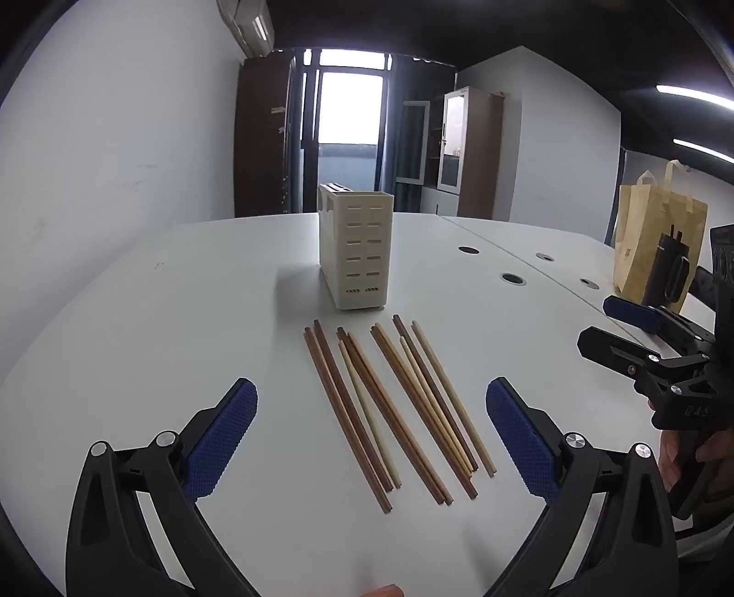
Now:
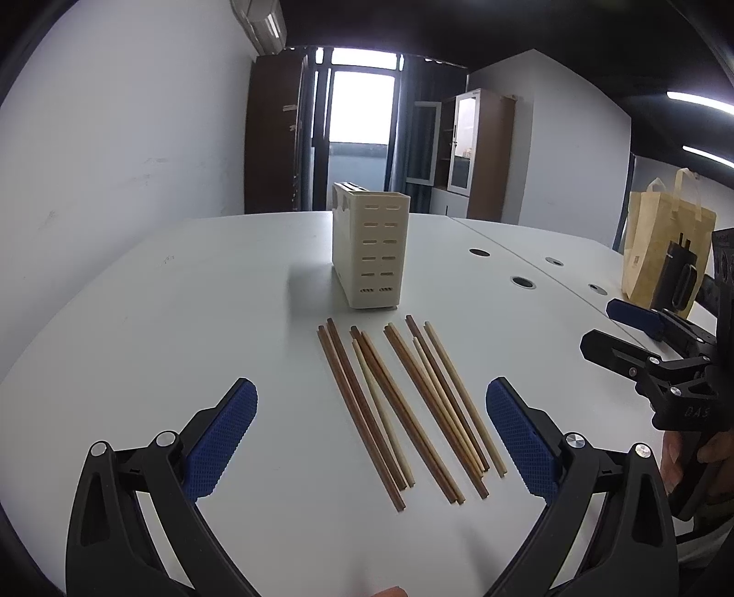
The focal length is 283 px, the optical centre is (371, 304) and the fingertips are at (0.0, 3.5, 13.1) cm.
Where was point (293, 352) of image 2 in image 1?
[280, 355]
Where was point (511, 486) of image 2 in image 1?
[501, 486]
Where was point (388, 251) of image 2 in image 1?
[373, 251]
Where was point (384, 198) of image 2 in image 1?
[368, 197]
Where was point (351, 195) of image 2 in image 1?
[334, 196]
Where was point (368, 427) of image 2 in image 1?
[354, 429]
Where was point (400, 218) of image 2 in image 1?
[384, 218]
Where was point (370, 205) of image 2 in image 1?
[353, 206]
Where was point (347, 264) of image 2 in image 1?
[333, 265]
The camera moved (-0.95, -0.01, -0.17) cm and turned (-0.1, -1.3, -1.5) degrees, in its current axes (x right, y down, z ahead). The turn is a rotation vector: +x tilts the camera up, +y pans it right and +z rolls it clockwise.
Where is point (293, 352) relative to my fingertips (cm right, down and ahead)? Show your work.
In image 1: (280, 355)
Lens distortion: small
Without the rotation = (280, 355) rotated by (0.1, 1.3, 1.5) degrees = (286, 352)
Parallax in x = 286 - 293 = -7 px, too small to triangulate
Estimated depth ~ 30.0 cm
Right of the camera ~ -8.6 cm
Down from the camera ~ 5.3 cm
From the fingertips = (right, down, depth) - fingertips = (-8.6, 5.3, 30.0) - (0.0, 3.5, 13.1) = (-8.6, 1.8, 16.9) cm
Between the fingers? no
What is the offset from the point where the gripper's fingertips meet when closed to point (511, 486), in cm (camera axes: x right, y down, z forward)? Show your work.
In image 1: (501, 486)
Lens distortion: too large to triangulate
Estimated depth ~ 17.1 cm
Right of the camera ~ 11.2 cm
Down from the camera ~ 14.6 cm
From the fingertips = (right, down, depth) - fingertips = (11.2, 14.6, 17.1) - (0.0, 3.5, 13.1) = (11.2, 11.1, 4.0) cm
Between the fingers? no
